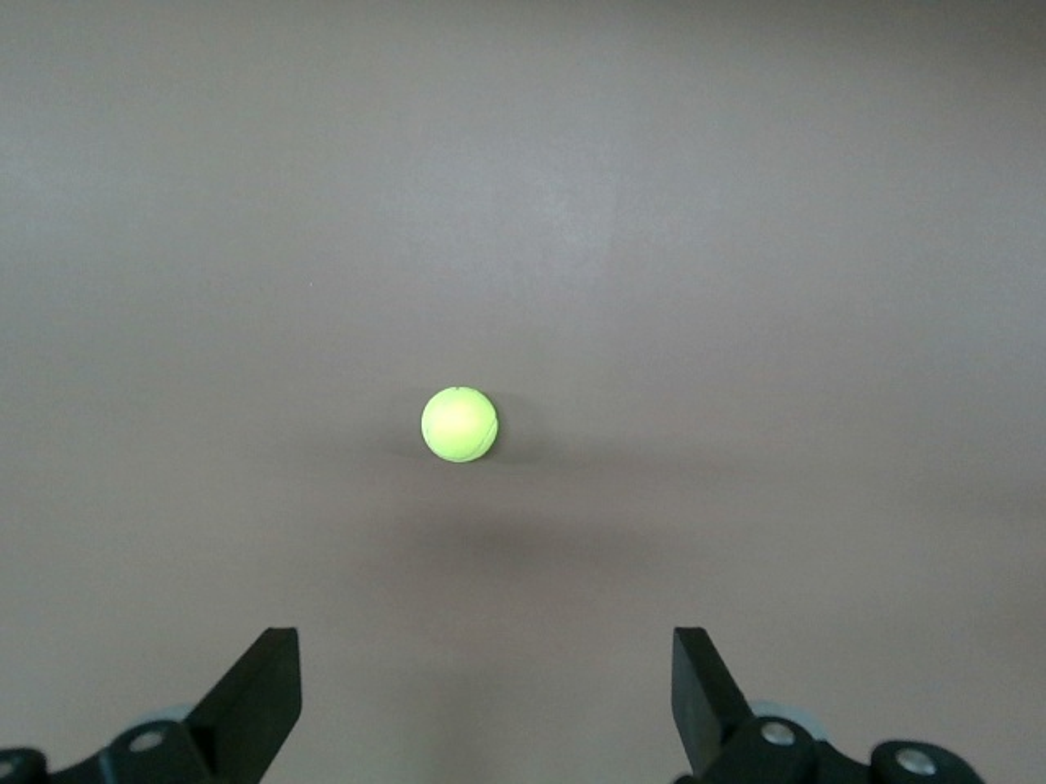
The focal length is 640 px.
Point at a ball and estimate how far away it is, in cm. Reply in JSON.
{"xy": [460, 425], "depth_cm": 53.2}
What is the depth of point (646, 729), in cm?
61.6
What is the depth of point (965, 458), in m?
0.57
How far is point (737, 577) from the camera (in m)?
0.59
